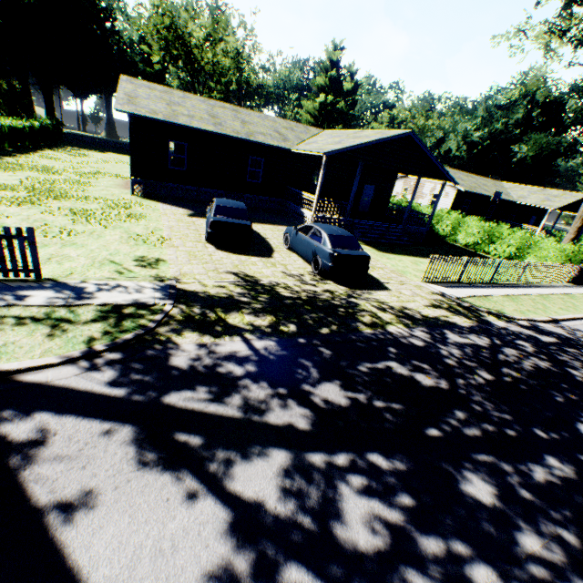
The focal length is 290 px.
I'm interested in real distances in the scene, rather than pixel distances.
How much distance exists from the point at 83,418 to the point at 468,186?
4046 centimetres

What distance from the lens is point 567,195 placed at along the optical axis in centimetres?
3525

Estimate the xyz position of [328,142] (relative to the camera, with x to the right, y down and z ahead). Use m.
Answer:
(2.39, -9.64, 18.88)

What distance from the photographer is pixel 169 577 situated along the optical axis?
9.01ft

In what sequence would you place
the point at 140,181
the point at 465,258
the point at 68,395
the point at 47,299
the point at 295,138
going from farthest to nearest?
the point at 295,138 → the point at 140,181 → the point at 465,258 → the point at 47,299 → the point at 68,395

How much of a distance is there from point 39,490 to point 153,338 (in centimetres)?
297

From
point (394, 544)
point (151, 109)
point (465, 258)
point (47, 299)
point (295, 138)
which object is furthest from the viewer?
point (295, 138)

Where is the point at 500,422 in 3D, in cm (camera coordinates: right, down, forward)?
(401, 251, 559)

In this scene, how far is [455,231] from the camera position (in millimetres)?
24734

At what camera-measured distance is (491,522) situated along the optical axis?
381 cm

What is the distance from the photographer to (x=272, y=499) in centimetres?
355

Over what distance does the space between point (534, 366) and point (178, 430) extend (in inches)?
351

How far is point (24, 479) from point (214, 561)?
7.63 feet

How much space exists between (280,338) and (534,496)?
494 cm

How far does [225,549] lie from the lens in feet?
9.90

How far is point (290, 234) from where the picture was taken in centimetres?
1321

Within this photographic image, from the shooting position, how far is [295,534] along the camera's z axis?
3262 millimetres

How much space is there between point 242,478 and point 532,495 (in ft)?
14.0

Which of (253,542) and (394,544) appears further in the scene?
(394,544)

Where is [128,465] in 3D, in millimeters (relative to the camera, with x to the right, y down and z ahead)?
(-2000, 2146, 3586)

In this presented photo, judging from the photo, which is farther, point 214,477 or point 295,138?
point 295,138

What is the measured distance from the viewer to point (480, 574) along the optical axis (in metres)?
3.26

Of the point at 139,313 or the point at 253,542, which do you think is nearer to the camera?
the point at 253,542
